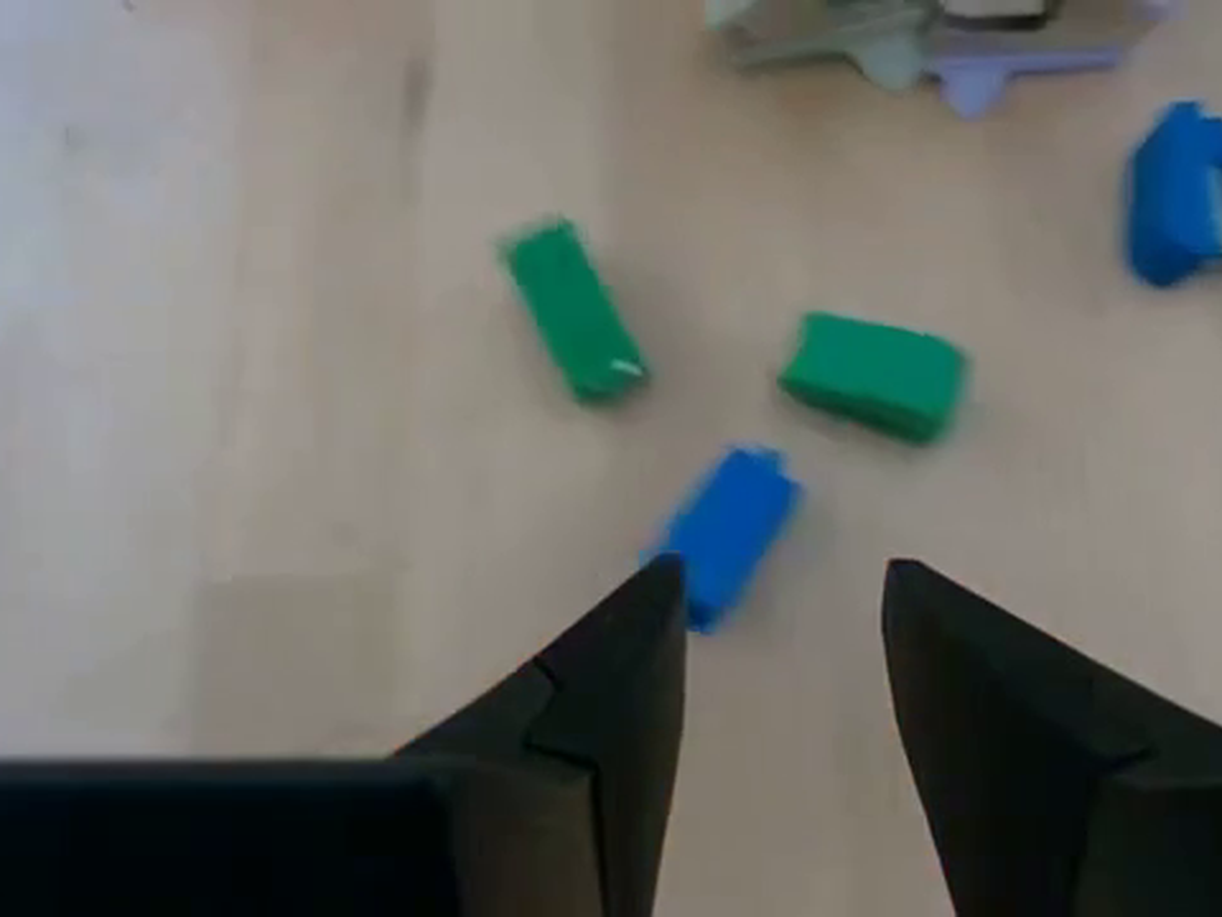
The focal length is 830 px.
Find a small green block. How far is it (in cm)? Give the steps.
Position in the image: (599, 360)
Opposite edges: (530, 229), (617, 396)
Size in the image = sqrt((617 - 530)^2 + (396 - 229)^2) = 188 px
Actual size ≈ 3.9 cm
Depth = focal length * actual size / size in the image = 830 * 3.9 / 188 = 17.2 cm
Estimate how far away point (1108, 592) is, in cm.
17.8
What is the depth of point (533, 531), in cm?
18.3
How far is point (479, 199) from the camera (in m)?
0.202
